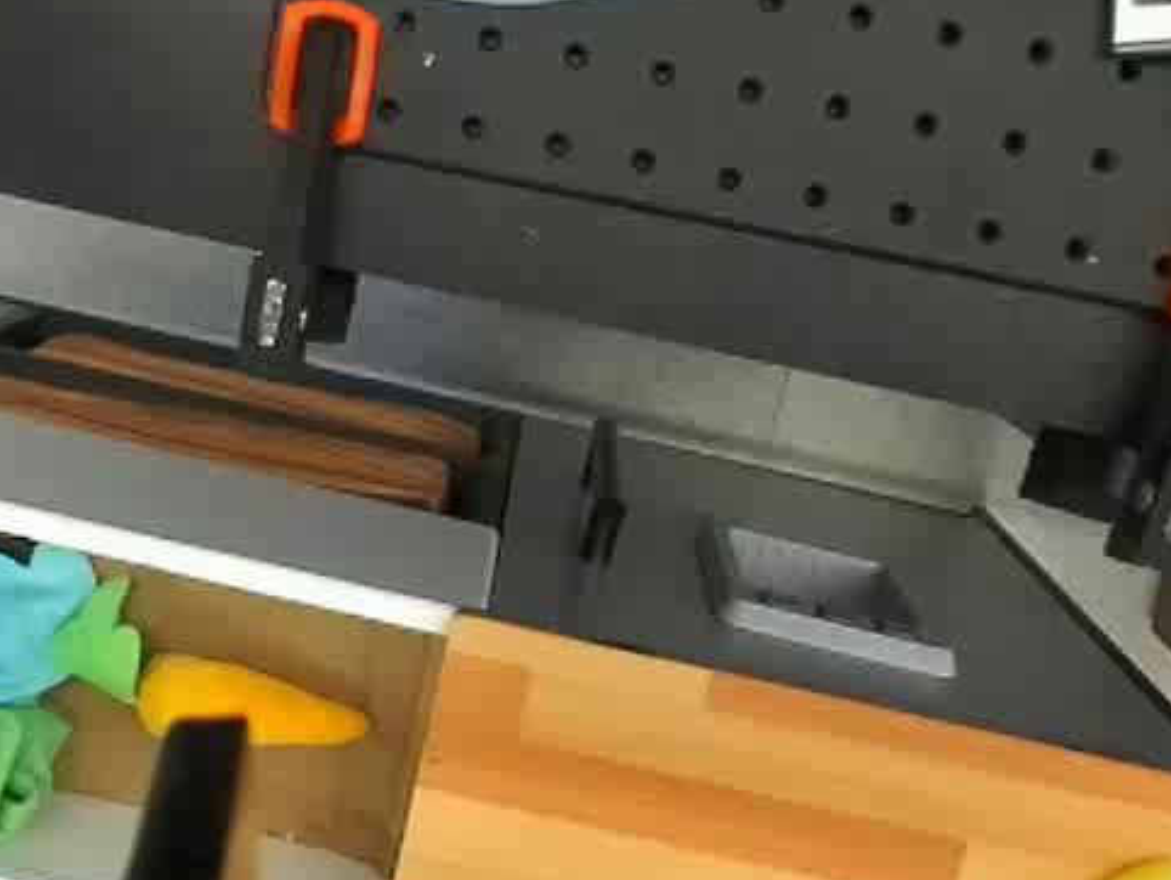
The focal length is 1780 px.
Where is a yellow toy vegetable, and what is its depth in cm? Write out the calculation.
Location: (297, 718)
Opposite edges: (137, 692), (362, 713)
Span in the image = sqrt((362 - 137)^2 + (713 - 692)^2) = 226 px
Physical span: about 10.2 cm
Distance from the camera = focal length * physical span / span in the image = 1780 * 10.2 / 226 = 80.3 cm
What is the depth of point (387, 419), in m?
1.19
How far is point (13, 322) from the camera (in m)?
1.21
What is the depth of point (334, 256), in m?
0.57
